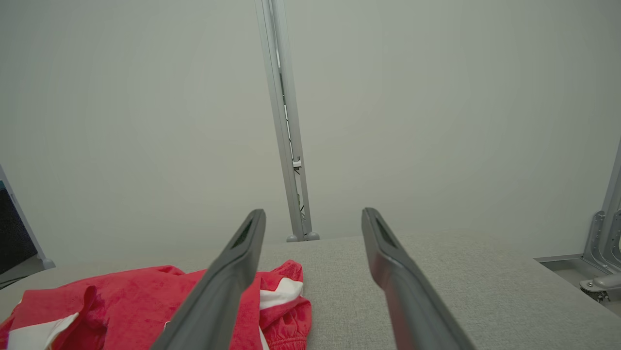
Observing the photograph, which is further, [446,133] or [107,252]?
[107,252]

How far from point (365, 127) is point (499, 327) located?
526 mm

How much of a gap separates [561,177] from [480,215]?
24.1 cm

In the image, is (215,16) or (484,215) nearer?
(215,16)

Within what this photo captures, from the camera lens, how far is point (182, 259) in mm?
471

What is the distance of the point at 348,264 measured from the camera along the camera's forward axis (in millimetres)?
391

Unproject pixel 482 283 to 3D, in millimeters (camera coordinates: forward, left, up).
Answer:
(309, -228, -143)

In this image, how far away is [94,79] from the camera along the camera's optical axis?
0.65 meters

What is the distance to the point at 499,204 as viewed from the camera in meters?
0.70

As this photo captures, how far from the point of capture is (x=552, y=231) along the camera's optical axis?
2.307ft

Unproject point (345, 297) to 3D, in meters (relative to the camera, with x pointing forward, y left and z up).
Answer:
(0.315, -0.047, -0.162)

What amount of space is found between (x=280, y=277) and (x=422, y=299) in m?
0.27

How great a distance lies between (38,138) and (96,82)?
0.916ft

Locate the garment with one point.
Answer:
[121,301]

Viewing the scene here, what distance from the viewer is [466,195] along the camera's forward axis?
70.6 centimetres

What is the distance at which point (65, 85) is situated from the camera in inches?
25.82

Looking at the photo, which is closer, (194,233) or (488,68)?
(488,68)

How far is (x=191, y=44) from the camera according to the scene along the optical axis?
0.63m
